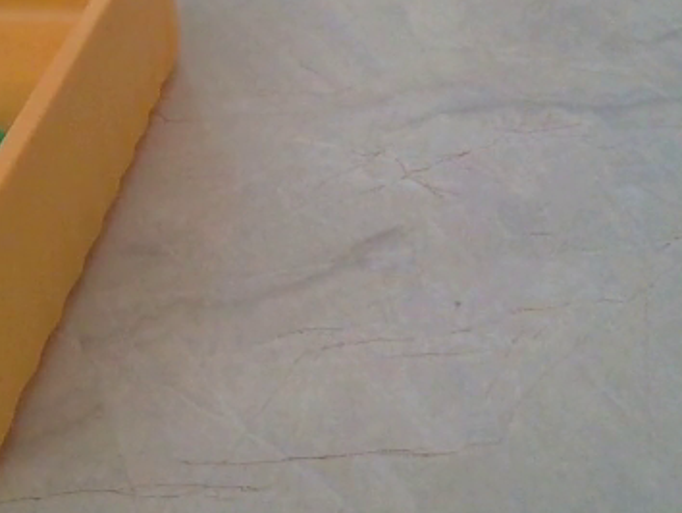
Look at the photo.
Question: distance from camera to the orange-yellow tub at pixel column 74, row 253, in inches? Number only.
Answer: 7.6

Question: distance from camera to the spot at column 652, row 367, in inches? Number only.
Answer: 7.5

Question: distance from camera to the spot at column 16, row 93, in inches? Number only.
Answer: 10.2

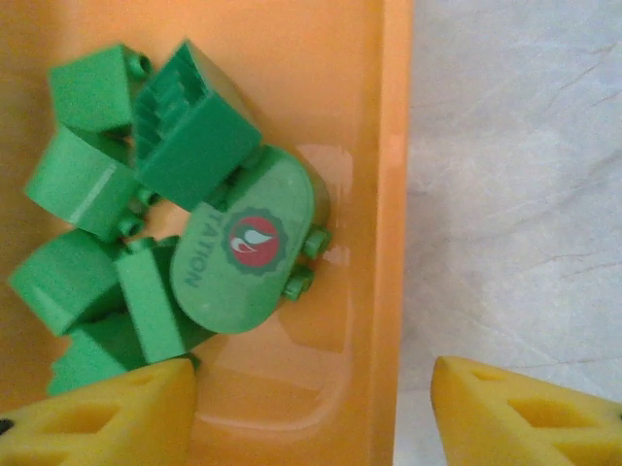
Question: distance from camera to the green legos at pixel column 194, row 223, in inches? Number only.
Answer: 4.9

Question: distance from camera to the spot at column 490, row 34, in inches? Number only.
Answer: 5.2

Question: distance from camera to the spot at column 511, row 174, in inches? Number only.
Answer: 5.2

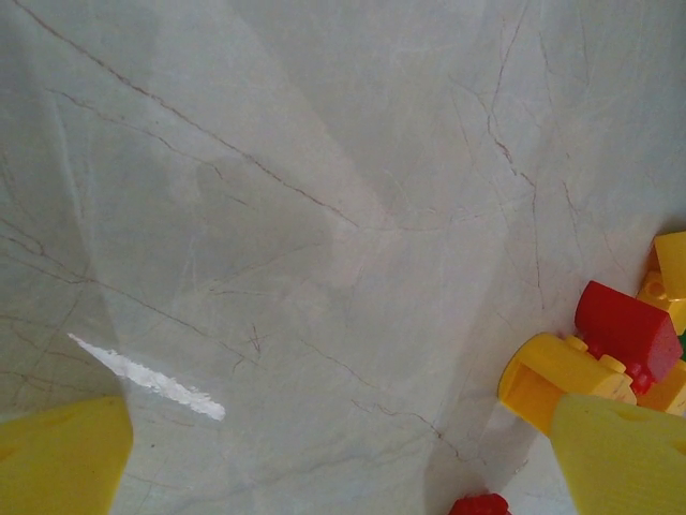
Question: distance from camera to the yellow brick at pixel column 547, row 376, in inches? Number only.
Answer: 6.5

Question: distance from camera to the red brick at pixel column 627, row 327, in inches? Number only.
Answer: 6.8

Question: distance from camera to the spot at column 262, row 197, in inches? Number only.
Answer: 3.7

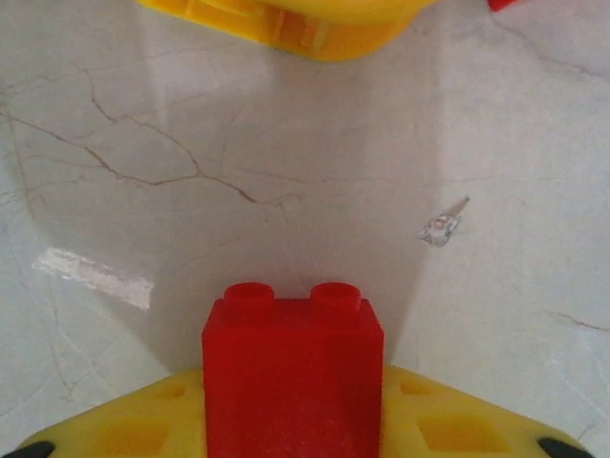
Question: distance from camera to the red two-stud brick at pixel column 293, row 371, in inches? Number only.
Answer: 2.9

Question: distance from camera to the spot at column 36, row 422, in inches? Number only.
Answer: 3.8

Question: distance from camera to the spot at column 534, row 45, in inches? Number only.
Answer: 3.3

